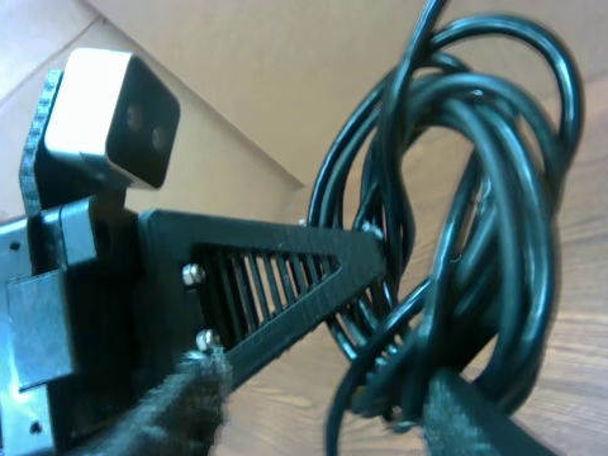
Check whether the distance from the camera to pixel (290, 373) is below 50 cm.
Answer: nope
Check whether the distance from the camera to pixel (456, 161) is below 40 cm.
Answer: nope
what is distance of pixel (397, 233) to the camera
Round it.
Answer: 14 cm
